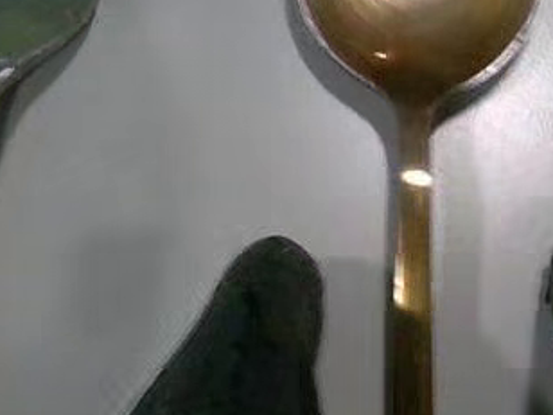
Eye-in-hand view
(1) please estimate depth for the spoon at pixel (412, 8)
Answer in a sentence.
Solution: The distance between the lens and the spoon at pixel (412, 8) is 107 millimetres.
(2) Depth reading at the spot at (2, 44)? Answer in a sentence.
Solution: The depth of the spot at (2, 44) is 125 millimetres.
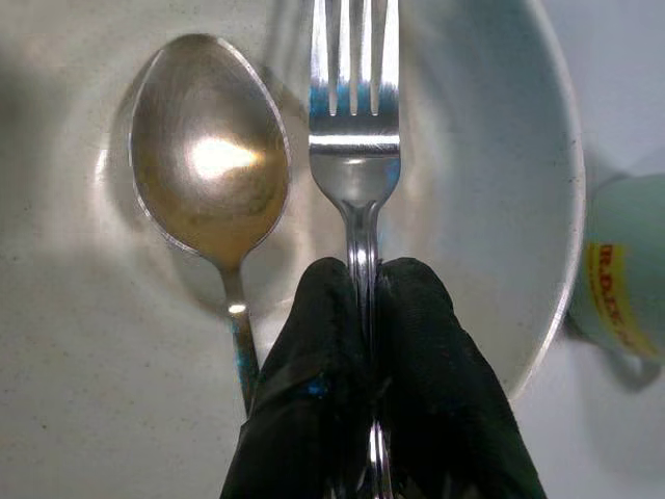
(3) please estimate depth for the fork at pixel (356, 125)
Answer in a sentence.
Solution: The distance between the lens and the fork at pixel (356, 125) is 111 millimetres.
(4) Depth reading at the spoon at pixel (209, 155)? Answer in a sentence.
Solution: The depth of the spoon at pixel (209, 155) is 110 millimetres.
